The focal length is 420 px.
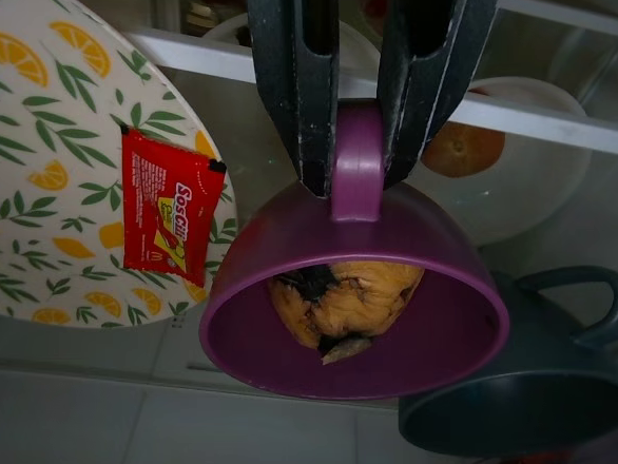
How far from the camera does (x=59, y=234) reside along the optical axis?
204 mm

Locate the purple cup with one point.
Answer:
(351, 305)

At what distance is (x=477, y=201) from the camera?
36.6cm

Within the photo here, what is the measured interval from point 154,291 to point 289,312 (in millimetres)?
116

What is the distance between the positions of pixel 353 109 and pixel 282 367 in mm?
113

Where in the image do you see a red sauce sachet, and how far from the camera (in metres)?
[168,219], 0.186 metres

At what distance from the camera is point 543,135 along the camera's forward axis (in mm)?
152

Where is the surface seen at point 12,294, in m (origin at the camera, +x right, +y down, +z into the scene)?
(-0.171, 0.036, 0.240)

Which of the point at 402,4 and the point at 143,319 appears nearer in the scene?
the point at 402,4

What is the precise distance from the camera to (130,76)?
0.452 feet

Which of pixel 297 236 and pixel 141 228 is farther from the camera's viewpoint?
pixel 141 228

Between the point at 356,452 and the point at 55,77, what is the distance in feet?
1.147

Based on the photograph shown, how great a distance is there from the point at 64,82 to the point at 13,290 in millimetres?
152

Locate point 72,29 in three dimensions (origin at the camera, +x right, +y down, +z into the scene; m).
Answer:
(-0.072, -0.061, 0.127)

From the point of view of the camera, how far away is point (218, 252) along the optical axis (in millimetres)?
201

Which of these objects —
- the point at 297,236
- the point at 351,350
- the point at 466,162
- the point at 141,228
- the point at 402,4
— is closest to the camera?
the point at 402,4

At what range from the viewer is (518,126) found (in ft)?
0.490

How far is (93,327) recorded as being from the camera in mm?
255

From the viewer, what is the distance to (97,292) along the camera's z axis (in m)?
0.235
